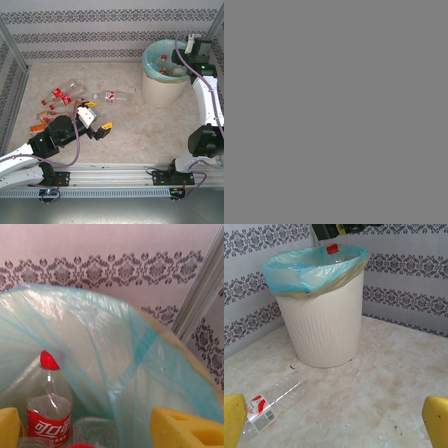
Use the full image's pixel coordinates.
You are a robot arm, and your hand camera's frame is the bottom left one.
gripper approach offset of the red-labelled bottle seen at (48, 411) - 13 centimeters
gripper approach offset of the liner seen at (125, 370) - 12 centimeters
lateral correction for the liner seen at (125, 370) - right
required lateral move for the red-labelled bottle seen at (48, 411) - left
